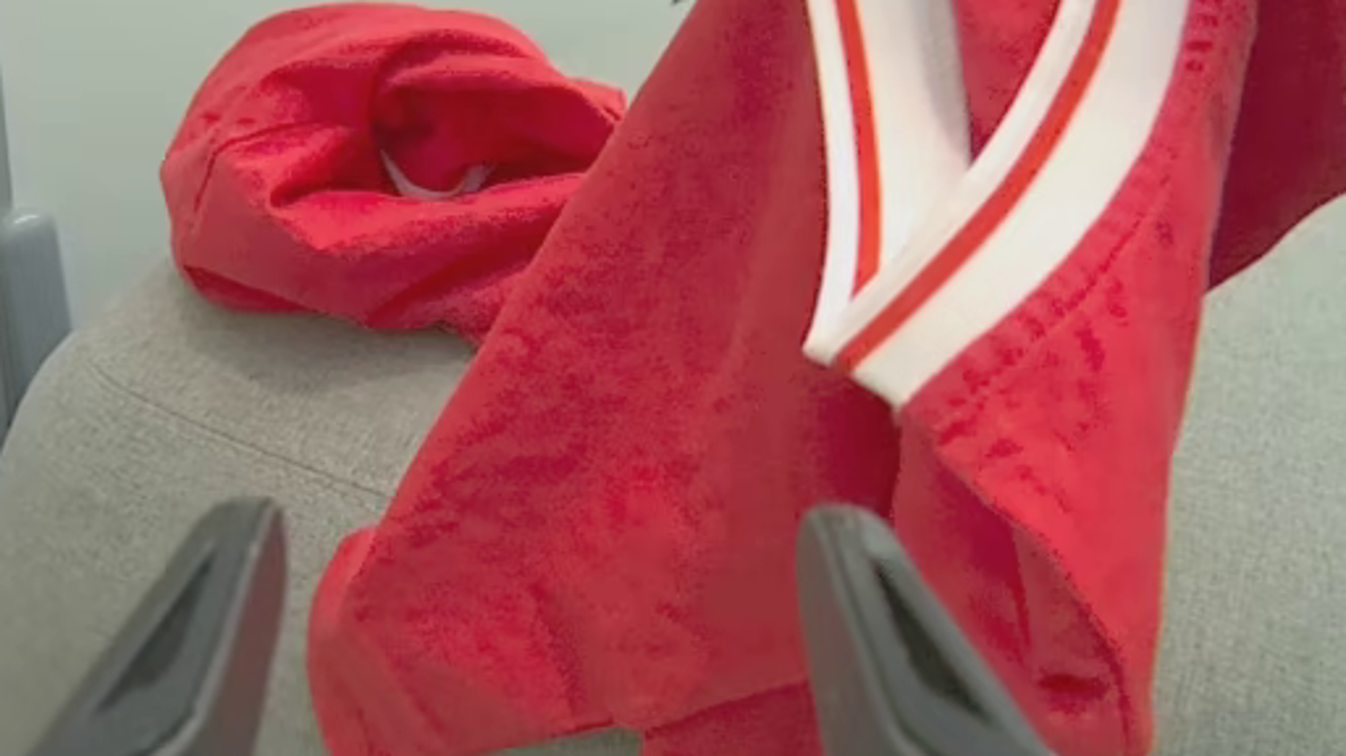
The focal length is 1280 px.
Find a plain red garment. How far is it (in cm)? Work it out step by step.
Pixel: (389, 140)
Opposite edges: (365, 324), (413, 7)
Size in pixels = √((413 − 365)² + (324 − 7)²) = 321 px
Physical size ≈ 9.5 cm
Distance from the camera = focal length × physical size / size in pixels = 1280 × 9.5 / 321 = 37.9 cm
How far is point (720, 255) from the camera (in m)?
0.257
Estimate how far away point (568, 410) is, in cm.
29.0
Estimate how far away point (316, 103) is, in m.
0.383
